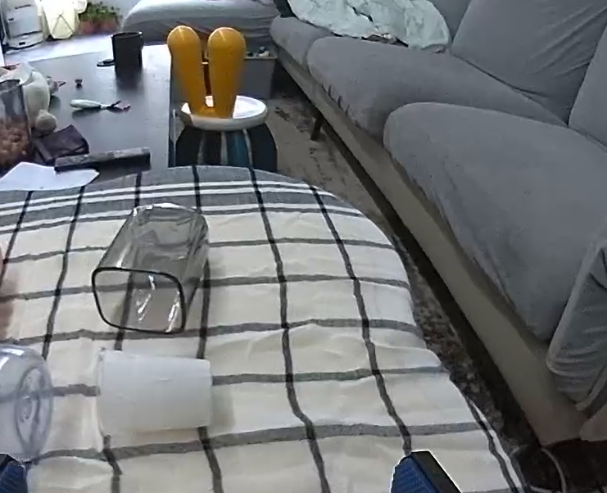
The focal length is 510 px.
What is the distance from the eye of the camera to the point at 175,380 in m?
0.264

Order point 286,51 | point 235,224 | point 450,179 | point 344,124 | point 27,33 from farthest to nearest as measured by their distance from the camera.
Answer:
point 27,33
point 286,51
point 344,124
point 450,179
point 235,224

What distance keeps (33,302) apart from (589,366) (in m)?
0.626

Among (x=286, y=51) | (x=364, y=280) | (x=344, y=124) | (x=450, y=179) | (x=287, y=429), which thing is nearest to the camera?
(x=287, y=429)

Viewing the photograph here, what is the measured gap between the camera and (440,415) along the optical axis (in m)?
0.310

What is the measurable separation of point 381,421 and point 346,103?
1.186 m

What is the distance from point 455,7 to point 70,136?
5.539 feet

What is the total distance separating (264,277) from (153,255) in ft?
0.350

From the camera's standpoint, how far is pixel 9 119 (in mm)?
749

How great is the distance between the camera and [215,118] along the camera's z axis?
1383mm

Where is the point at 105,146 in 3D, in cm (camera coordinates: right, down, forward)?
(-34.1, -18.6, 83.3)

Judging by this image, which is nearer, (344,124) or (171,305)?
(171,305)

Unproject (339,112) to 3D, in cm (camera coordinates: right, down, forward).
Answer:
(12.4, -42.7, 157.7)

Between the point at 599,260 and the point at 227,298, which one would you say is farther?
the point at 599,260

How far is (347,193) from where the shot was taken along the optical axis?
1591 millimetres

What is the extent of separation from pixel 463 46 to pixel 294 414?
180.7 cm

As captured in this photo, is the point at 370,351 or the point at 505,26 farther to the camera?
the point at 505,26

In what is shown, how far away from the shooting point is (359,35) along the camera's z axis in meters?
1.728

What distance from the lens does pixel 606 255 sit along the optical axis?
0.492 meters

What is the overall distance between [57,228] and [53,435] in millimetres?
243

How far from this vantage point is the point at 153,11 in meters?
2.288

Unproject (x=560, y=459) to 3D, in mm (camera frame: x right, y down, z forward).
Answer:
(506, 372, 807)

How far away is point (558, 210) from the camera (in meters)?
0.750
